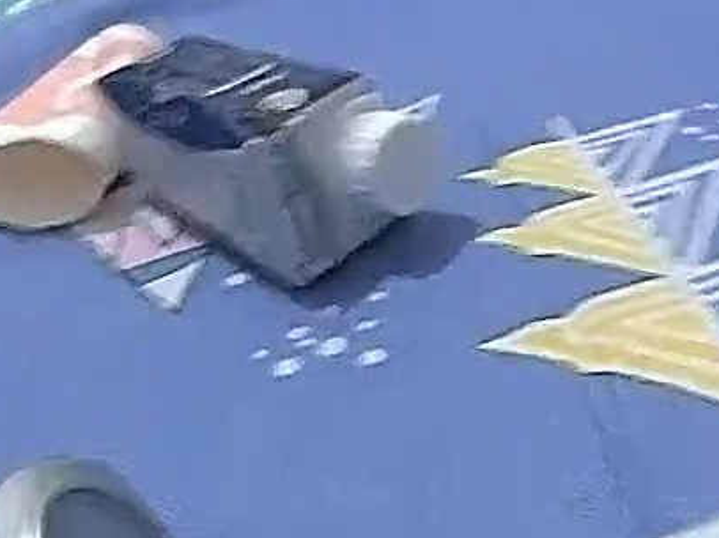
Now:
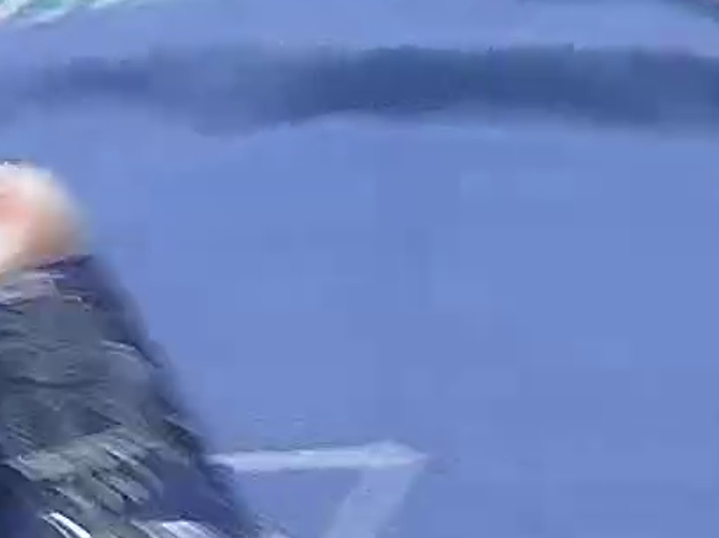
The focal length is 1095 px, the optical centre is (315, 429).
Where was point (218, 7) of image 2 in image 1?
out of view
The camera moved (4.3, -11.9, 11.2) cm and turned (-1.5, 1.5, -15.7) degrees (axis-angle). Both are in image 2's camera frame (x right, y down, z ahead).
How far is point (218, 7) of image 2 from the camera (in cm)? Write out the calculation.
Match in image 1: out of view, so can't triangulate
Estimated depth ≈ 48.3 cm
